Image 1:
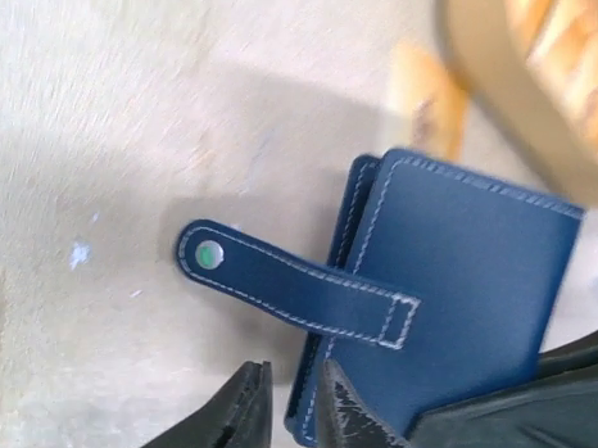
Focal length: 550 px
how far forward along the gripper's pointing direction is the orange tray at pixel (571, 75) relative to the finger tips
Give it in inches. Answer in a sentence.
I'd say 8.6 in.

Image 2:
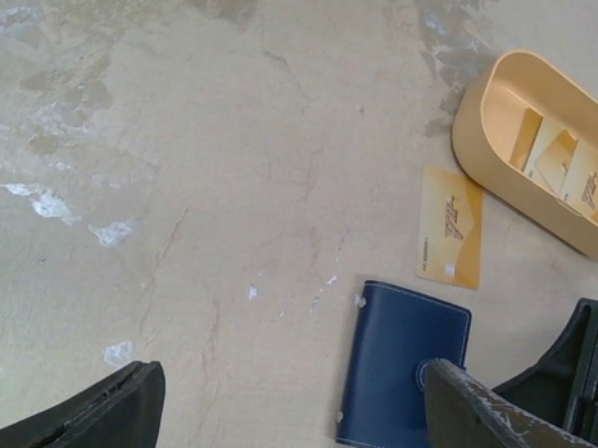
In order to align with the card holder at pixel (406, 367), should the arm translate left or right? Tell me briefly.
Should be right.

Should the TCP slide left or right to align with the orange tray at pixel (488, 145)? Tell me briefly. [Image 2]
Right.

